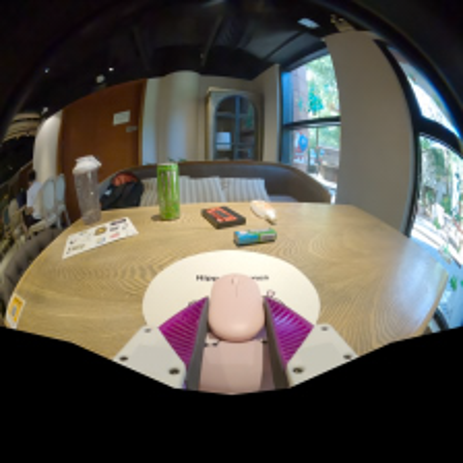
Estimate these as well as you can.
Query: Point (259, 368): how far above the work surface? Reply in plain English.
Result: Point (259, 368) is 2.0 cm above the work surface.
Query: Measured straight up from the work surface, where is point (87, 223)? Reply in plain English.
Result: Measured up from the work surface, point (87, 223) is at 0.0 cm.
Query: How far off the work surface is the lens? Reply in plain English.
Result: The lens's height over the work surface is 17.5 cm.
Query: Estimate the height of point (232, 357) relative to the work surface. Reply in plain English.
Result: Measured up from the work surface, point (232, 357) is at 1.9 cm.
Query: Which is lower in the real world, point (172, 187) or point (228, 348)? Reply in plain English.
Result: The one that's lower is point (228, 348).
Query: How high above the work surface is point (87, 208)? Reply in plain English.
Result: Measured up from the work surface, point (87, 208) is at 4.5 cm.
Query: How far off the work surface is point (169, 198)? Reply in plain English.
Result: Point (169, 198) is 5.9 cm above the work surface.
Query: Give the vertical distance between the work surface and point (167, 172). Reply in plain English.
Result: Point (167, 172) is 12.5 cm above the work surface.
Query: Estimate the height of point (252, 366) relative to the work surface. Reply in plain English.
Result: Point (252, 366) is 2.0 cm above the work surface.
